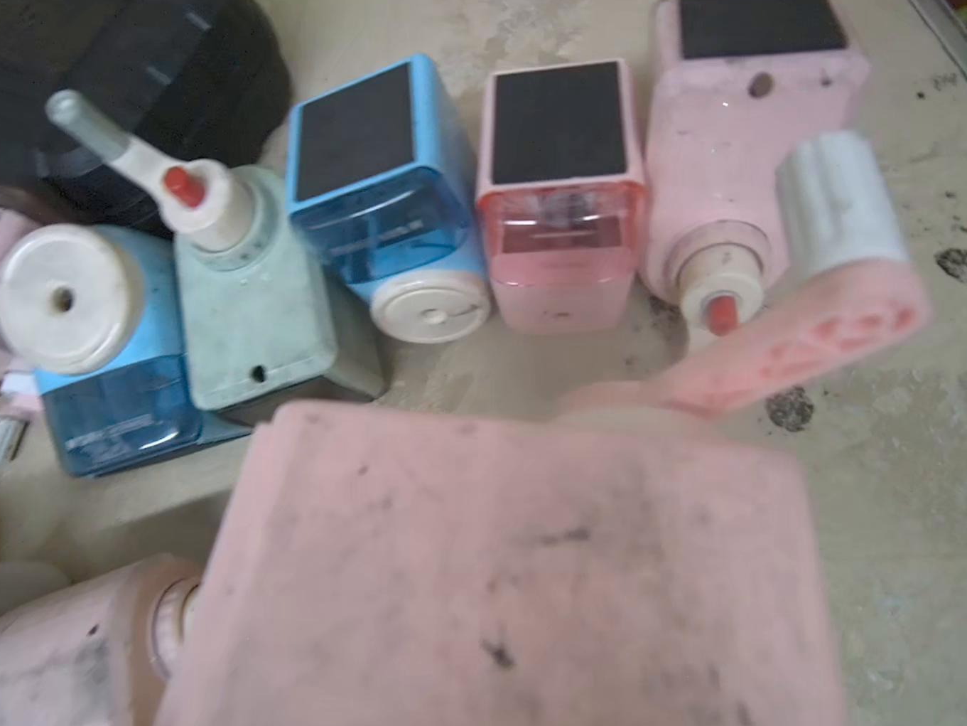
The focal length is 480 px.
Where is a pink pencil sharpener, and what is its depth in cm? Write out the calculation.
Position in the image: (560, 164)
Endpoints: (478, 208), (644, 190)
Size in pixels = sqrt((644 - 478)^2 + (208 - 190)^2) = 167 px
Physical size: about 5.2 cm
Depth = focal length * physical size / size in pixels = 480 * 5.2 / 167 = 14.9 cm
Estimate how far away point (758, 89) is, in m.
0.128
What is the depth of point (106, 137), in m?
0.161
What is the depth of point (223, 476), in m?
0.218
